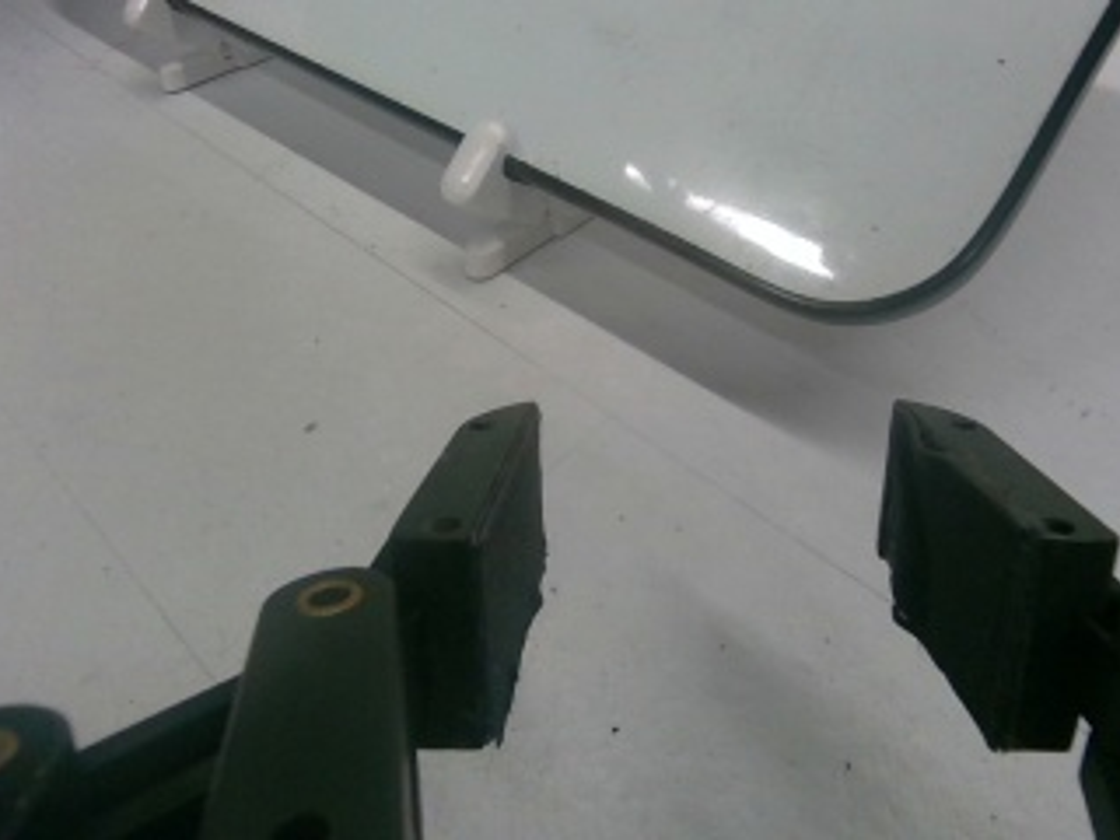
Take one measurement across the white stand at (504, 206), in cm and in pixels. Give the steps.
Actual span ≈ 3.4 cm
Endpoints: (465, 138), (530, 250)
Span in the image = √((530 − 465)² + (250 − 138)²) = 129 px
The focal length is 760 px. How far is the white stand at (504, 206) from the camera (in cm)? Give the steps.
Depth = focal length × actual span ÷ span in the image = 760 × 3.4 ÷ 129 = 20.0 cm
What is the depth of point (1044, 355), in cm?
18.6
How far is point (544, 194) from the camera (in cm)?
20.2
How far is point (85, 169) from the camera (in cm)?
24.5
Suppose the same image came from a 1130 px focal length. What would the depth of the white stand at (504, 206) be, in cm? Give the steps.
Depth = focal length × actual span ÷ span in the image = 1130 × 3.4 ÷ 129 = 29.8 cm
